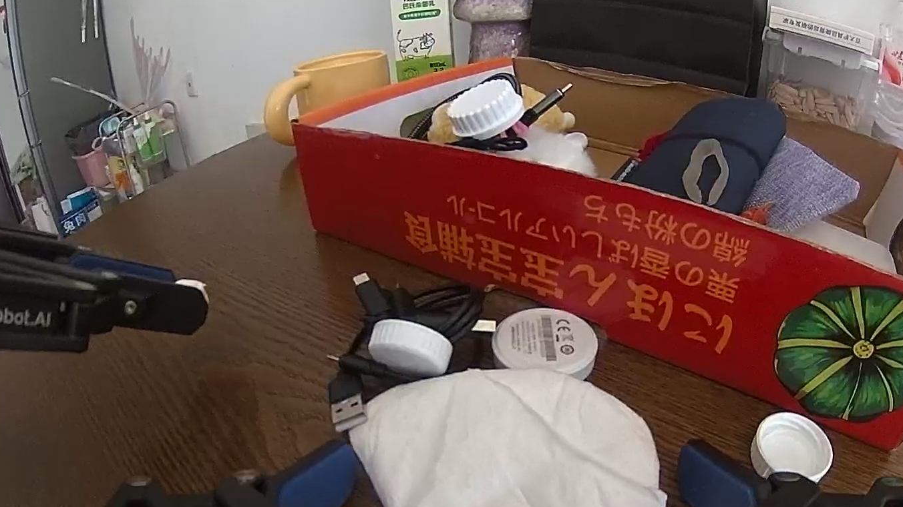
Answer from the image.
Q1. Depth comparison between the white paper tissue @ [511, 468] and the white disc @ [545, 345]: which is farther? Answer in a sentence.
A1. In terms of distance to the camera, between the white paper tissue @ [511, 468] and the white disc @ [545, 345] the larger belongs to the white disc.

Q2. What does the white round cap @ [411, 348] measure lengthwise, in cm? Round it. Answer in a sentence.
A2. Lengthwise, the white round cap @ [411, 348] comes in at around 3 centimetres.

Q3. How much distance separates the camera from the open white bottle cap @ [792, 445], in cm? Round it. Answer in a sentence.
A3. The distance from the camera to the open white bottle cap @ [792, 445] is 15 centimetres.

